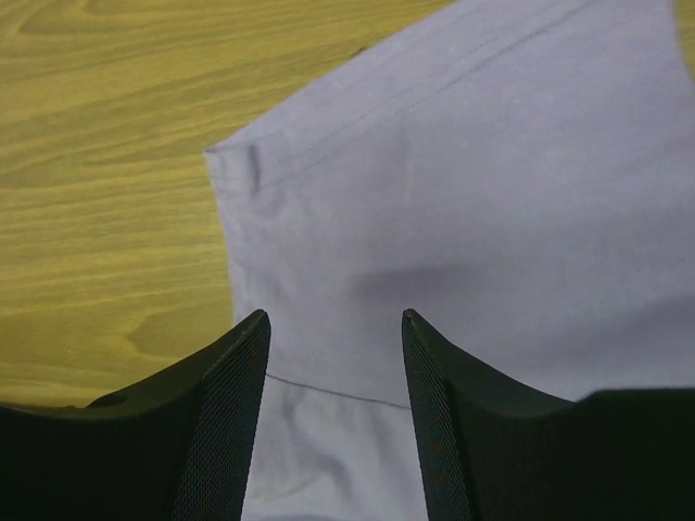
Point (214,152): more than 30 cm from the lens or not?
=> no
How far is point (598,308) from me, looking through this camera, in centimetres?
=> roughly 16.3 cm
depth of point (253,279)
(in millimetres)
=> roughly 206 mm
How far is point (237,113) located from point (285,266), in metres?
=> roughly 0.074 m
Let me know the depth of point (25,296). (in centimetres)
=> roughly 25.5 cm
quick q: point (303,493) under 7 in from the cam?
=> no
